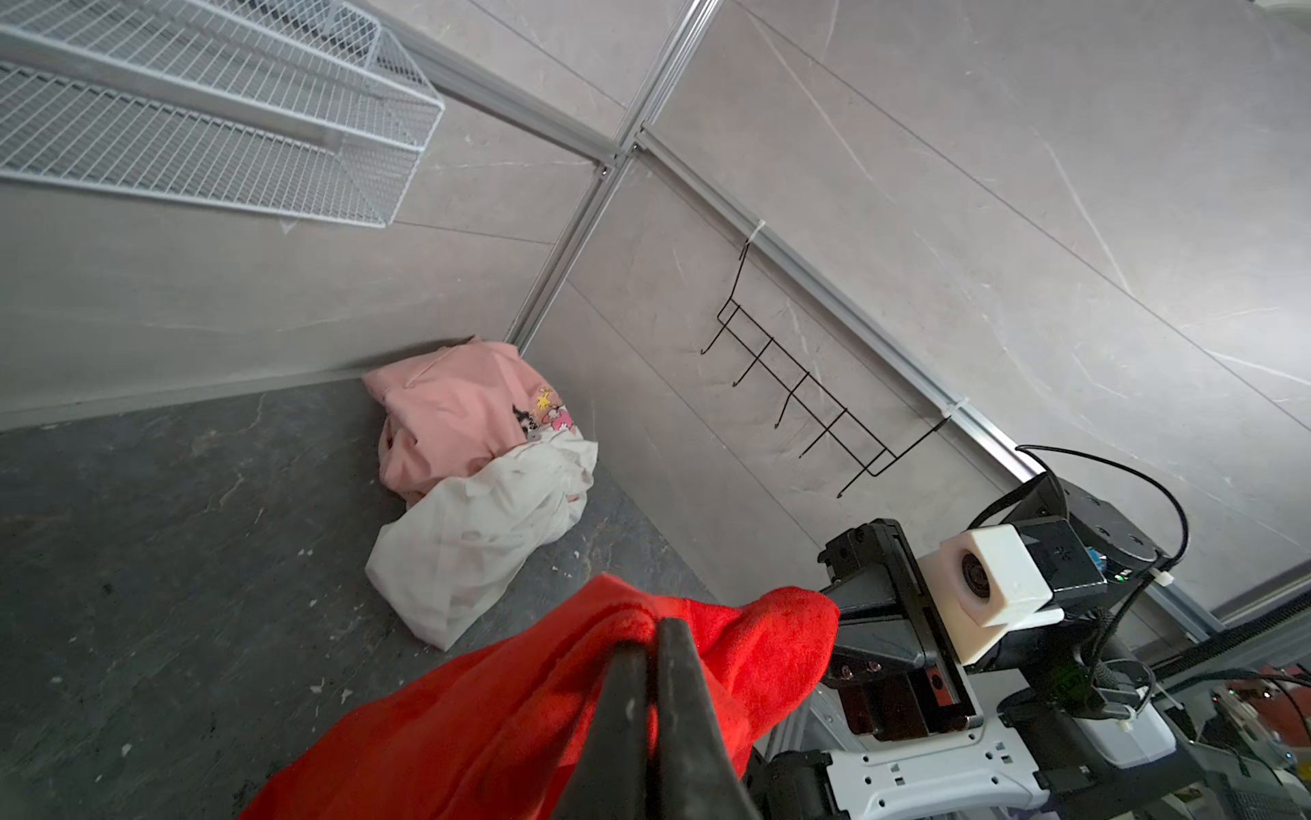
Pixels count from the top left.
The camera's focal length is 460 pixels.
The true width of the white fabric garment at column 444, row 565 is 132 millimeters.
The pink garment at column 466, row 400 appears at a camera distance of 617 millimeters.
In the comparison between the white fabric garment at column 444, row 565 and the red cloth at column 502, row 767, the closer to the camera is the red cloth.
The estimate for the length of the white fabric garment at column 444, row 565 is 346 millimeters.
